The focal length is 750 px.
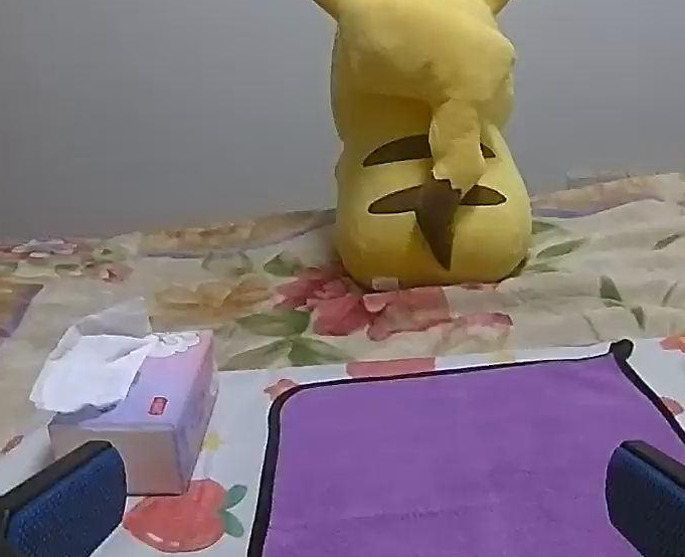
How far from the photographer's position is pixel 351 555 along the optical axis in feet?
1.334

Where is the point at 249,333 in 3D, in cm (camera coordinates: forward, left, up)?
(79.1, 9.8, -5.8)

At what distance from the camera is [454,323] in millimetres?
763

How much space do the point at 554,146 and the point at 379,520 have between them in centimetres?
160.3

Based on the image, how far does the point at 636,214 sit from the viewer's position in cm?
102.9

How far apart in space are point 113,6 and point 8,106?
0.385 m

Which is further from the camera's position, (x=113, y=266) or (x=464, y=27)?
(x=113, y=266)

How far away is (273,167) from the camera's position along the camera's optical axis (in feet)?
6.132

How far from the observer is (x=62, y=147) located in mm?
1836

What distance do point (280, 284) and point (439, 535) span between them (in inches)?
21.54

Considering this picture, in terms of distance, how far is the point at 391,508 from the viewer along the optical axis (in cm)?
44.5

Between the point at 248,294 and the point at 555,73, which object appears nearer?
the point at 248,294

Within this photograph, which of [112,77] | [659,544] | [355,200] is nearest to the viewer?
[659,544]

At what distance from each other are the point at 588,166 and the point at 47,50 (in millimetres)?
1441

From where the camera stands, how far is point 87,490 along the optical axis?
0.122 metres

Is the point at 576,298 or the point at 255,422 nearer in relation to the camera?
the point at 255,422

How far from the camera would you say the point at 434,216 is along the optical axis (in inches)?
31.69

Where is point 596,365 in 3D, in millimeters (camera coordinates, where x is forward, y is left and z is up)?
(604, -214, -74)

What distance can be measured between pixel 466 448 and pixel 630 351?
0.213m

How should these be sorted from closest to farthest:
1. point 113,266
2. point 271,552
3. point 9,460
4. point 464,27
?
point 271,552 < point 9,460 < point 464,27 < point 113,266

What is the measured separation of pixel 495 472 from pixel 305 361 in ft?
0.935

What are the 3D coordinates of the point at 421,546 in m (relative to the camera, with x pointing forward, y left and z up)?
(0.409, -0.045, -0.154)

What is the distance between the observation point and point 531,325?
29.25 inches
